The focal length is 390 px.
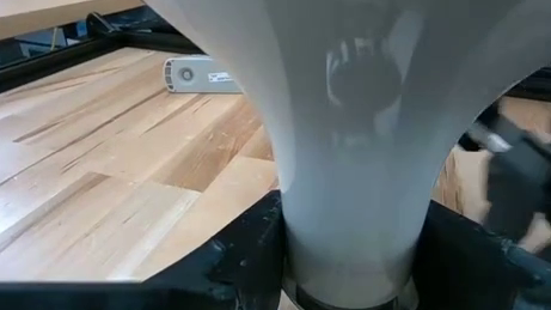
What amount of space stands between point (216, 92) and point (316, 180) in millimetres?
333

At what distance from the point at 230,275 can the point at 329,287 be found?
0.03 meters

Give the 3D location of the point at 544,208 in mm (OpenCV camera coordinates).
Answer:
(115, 23, 158)

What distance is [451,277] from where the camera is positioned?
72 millimetres

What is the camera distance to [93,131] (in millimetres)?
320

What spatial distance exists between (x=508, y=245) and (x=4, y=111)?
1.316ft

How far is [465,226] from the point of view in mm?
78

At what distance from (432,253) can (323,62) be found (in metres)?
0.05

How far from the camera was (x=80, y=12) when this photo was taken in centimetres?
59.0

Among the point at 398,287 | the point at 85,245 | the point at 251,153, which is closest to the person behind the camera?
the point at 398,287

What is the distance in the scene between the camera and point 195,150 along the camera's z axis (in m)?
0.30

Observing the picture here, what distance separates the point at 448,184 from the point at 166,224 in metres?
0.19

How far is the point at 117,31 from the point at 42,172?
1.055ft

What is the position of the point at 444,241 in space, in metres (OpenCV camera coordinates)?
(0.033, 0.017, 0.075)

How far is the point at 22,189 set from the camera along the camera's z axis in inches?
9.87

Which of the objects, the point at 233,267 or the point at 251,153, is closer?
the point at 233,267

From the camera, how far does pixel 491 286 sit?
59 mm

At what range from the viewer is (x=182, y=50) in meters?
0.52

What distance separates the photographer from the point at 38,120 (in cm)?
33.7

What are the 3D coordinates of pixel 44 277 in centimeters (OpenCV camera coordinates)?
(-10.7, 5.7, 18.9)

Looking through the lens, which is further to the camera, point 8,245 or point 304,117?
point 8,245

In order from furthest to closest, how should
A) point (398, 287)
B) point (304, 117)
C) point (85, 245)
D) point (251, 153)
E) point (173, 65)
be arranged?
point (173, 65)
point (251, 153)
point (85, 245)
point (398, 287)
point (304, 117)

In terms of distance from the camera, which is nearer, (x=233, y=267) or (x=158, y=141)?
(x=233, y=267)
